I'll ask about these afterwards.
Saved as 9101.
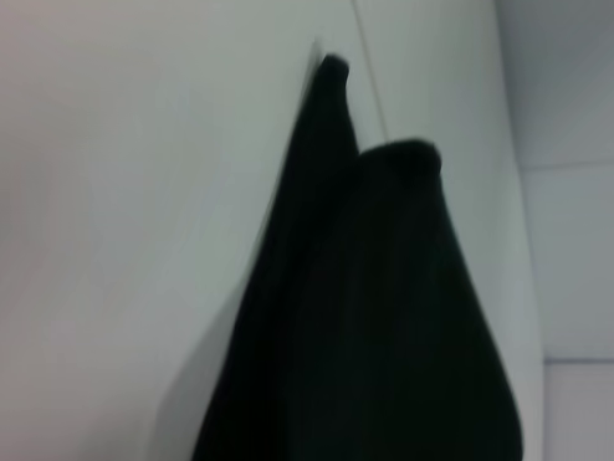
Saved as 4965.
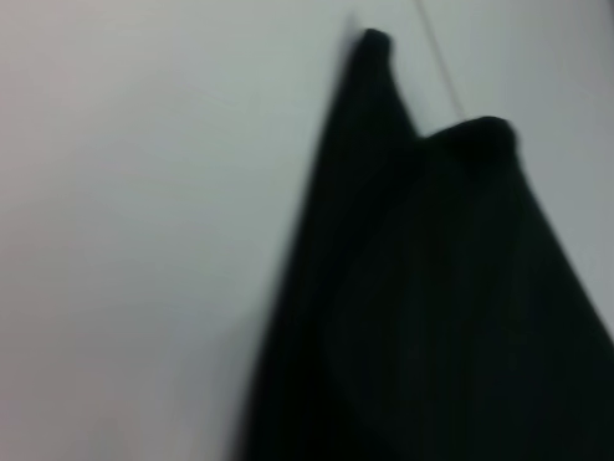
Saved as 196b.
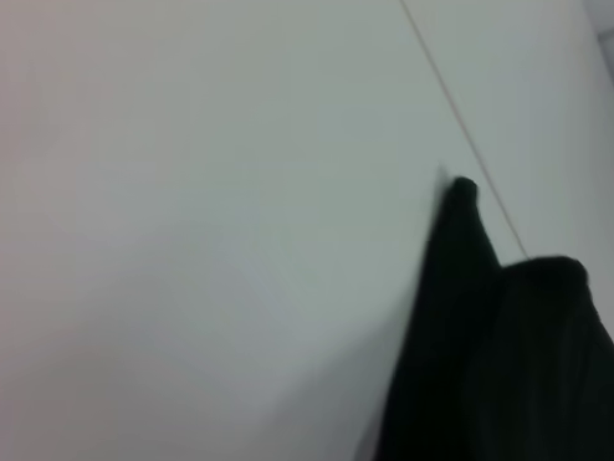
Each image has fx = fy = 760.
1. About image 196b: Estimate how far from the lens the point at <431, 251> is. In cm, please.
30.2 centimeters
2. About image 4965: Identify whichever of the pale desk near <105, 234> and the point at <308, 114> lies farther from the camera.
the point at <308, 114>
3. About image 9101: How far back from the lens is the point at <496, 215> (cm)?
83.3 centimeters
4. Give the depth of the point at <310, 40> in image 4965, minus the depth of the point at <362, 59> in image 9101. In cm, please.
-14.9 centimeters
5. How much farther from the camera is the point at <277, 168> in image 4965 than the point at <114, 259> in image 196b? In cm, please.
5.8 centimeters
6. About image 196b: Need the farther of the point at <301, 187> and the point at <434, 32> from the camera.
the point at <434, 32>
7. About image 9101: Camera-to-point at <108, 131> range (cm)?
18.1 centimeters
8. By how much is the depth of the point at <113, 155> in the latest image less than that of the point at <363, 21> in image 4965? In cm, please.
11.4 centimeters
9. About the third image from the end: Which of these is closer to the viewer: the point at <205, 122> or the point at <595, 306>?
the point at <205, 122>
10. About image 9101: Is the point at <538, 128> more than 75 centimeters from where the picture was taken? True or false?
true
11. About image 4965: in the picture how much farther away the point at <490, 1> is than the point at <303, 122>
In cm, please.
19.8 centimeters
